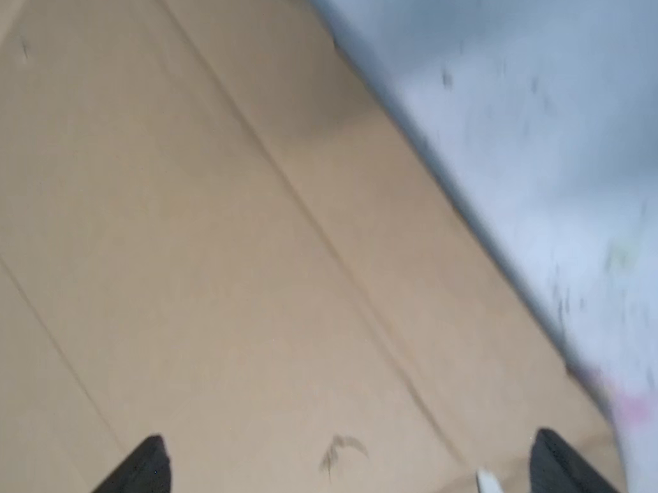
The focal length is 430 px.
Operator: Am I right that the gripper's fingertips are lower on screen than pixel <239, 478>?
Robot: No.
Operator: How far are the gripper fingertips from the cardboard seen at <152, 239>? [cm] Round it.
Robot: 14 cm.
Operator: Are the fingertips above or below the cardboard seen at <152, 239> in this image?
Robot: Below.
